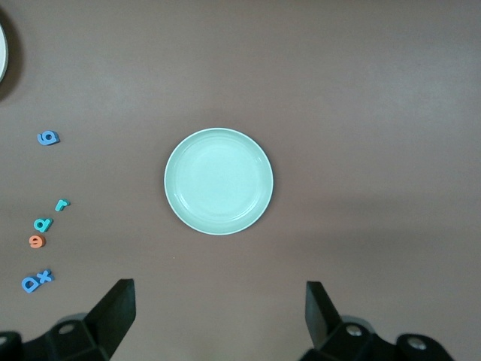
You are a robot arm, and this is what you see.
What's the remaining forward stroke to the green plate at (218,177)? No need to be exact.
About 15 in.

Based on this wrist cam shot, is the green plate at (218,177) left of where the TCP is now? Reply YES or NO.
YES

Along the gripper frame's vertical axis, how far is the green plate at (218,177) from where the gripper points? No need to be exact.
1 in up relative to the gripper axis.

